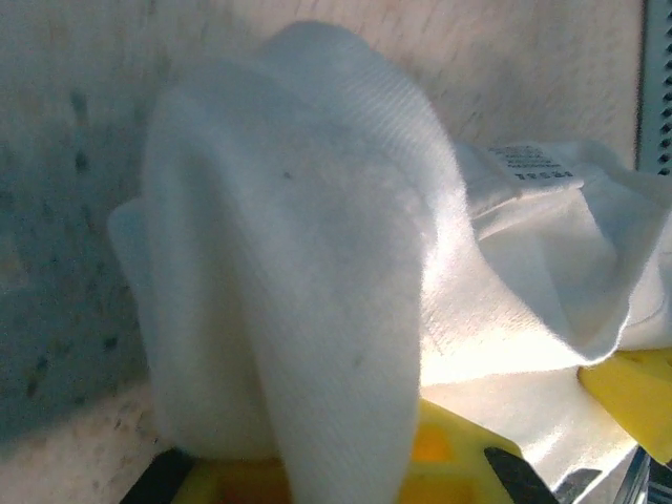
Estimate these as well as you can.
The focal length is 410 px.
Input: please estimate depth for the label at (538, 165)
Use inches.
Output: about 5.2 in
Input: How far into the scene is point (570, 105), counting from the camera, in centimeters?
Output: about 28.5 cm
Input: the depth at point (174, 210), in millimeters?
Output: about 63 mm
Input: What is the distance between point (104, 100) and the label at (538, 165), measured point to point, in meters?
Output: about 0.125 m
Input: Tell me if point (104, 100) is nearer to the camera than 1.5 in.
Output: no
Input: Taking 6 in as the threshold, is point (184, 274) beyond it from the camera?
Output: no
